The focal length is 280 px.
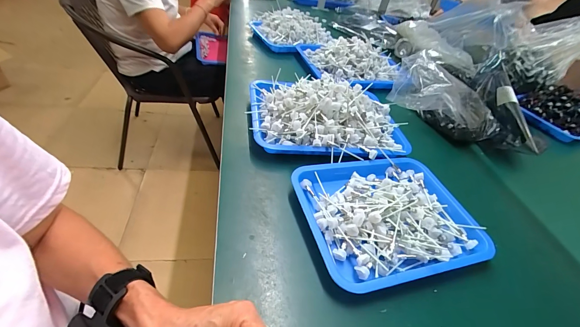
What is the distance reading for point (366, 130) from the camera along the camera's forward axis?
58.5cm

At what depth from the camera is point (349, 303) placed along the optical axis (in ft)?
1.189

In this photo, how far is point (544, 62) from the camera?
37.88 inches

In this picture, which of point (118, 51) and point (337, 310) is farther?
point (118, 51)

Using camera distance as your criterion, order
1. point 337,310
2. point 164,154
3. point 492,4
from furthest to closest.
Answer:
point 164,154, point 492,4, point 337,310

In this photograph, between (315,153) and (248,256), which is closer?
(248,256)

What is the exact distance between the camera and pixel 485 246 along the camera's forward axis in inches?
17.31

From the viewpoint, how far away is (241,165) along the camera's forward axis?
527mm

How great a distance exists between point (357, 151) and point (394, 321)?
302 mm

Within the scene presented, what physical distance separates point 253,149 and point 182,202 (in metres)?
0.951

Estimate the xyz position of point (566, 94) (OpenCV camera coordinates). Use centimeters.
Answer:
(86.8, -21.6, 88.5)

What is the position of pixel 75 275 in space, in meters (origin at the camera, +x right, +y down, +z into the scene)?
(-0.222, 0.116, 0.292)

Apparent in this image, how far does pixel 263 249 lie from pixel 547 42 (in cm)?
122.8

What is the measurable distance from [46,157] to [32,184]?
0.090 feet

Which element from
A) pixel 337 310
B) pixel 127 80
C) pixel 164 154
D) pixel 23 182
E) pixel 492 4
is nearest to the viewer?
pixel 23 182

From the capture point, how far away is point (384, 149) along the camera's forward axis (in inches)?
22.81

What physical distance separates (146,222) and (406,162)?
118.3 cm

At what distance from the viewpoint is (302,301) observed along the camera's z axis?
1.156 feet

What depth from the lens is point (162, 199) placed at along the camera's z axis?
1.385 meters

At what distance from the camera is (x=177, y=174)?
148.8 centimetres

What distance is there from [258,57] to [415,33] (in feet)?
2.432

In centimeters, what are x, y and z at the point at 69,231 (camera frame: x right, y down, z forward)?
(-24.4, 7.6, 31.2)

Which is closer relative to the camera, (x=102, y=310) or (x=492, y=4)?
(x=102, y=310)
